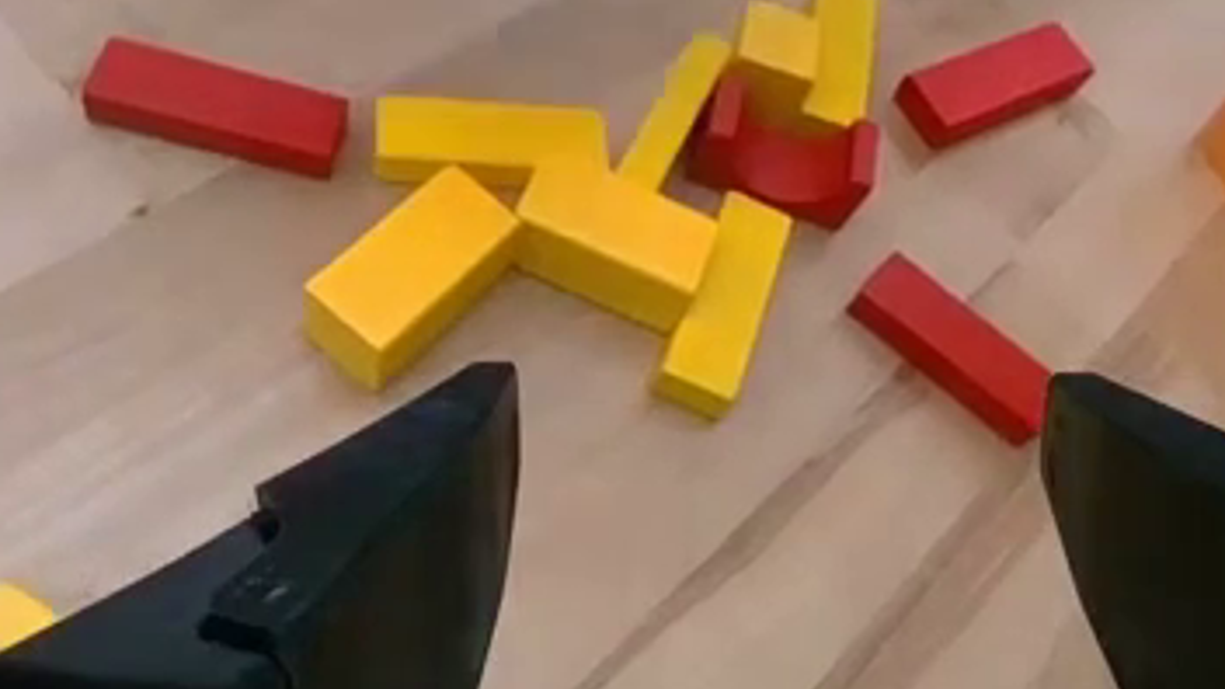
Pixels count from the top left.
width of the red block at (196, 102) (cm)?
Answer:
about 2.6 cm
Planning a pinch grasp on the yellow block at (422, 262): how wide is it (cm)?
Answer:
about 3.4 cm
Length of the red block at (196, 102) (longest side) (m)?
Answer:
about 0.077 m
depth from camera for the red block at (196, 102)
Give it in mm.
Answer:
about 345 mm
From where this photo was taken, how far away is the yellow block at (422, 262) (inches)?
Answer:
about 12.8 in
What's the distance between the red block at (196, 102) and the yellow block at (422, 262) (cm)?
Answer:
about 9.1 cm
